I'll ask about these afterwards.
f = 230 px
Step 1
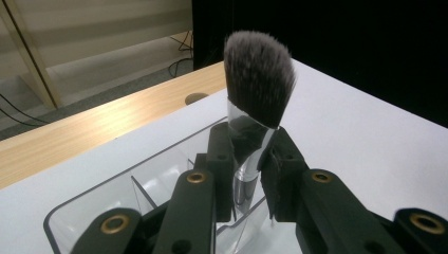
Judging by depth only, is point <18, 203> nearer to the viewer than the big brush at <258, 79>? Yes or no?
no

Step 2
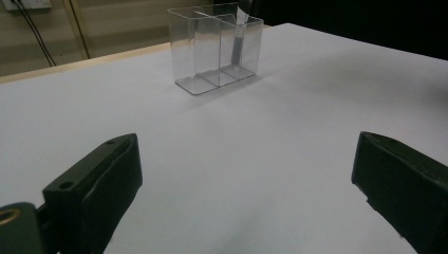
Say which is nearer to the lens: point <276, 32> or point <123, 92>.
point <123, 92>

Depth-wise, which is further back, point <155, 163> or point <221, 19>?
point <221, 19>

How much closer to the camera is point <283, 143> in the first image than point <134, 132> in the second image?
16.5 cm

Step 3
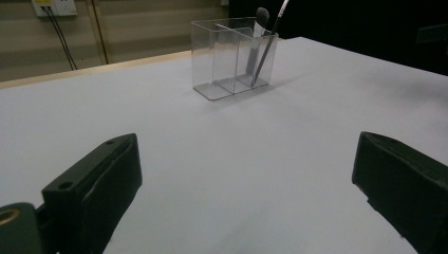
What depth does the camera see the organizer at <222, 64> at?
31.7 cm

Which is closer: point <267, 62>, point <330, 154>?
point <330, 154>

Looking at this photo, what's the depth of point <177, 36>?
163.9 cm

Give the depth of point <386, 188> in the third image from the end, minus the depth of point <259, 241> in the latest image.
9.8 cm

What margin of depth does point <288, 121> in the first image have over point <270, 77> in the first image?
27.4 cm

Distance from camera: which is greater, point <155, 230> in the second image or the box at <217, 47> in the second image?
the box at <217, 47> in the second image

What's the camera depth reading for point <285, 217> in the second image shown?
17.7 cm

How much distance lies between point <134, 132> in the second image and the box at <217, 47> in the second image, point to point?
14.8 cm

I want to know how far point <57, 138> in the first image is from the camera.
29.6 cm

